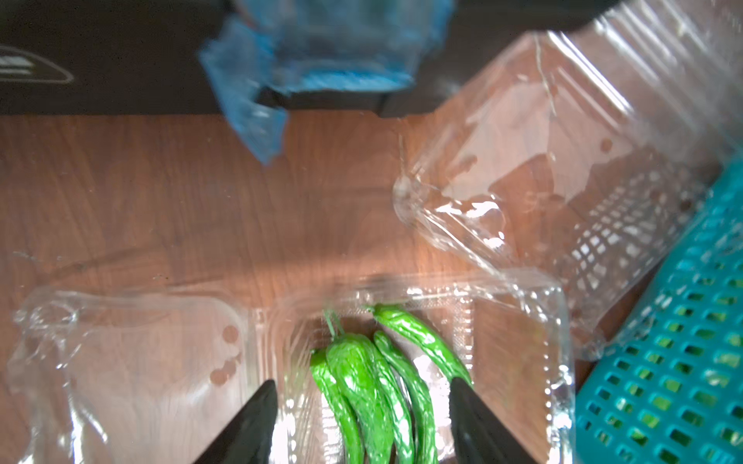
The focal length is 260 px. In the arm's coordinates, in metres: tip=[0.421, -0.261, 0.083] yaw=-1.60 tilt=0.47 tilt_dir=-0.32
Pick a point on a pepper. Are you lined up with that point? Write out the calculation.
Pepper: at (390, 314)
Spot straight below the gripper: (355, 331)
Error right in the picture: about 0.021 m
Error up in the picture: about 0.007 m
Picture right, in the arm's axes = (cos(yaw), sin(yaw)) = (cos(-1.60), sin(-1.60)) = (-0.029, -1.000)
Picture up, in the arm's axes = (-sin(yaw), cos(yaw)) = (1.000, -0.029)
Move = error right * picture right + error up * picture up = 0.021 * (-0.029, -1.000) + 0.007 * (1.000, -0.029) = (0.006, -0.021) m
New position = tip + move = (0.421, -0.261) + (0.006, -0.021) = (0.427, -0.282) m
Length of the move = sqrt(0.006^2 + (-0.021)^2) = 0.022 m
Lined up (within 0.02 m)? 0.022 >= 0.02, so no
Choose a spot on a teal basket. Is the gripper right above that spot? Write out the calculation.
Teal basket: at (659, 410)
Spot straight below the gripper: (355, 331)
Error right in the picture: about 0.163 m
Error up in the picture: about -0.039 m
Picture right, in the arm's axes = (cos(yaw), sin(yaw)) = (cos(-1.60), sin(-1.60)) = (-0.029, -1.000)
Picture up, in the arm's axes = (-sin(yaw), cos(yaw)) = (1.000, -0.029)
Move = error right * picture right + error up * picture up = 0.163 * (-0.029, -1.000) + (-0.039) * (1.000, -0.029) = (-0.044, -0.162) m
New position = tip + move = (0.421, -0.261) + (-0.044, -0.162) = (0.377, -0.423) m
Length of the move = sqrt((-0.044)^2 + (-0.162)^2) = 0.168 m
Lined up (within 0.02 m)? 0.168 >= 0.02, so no
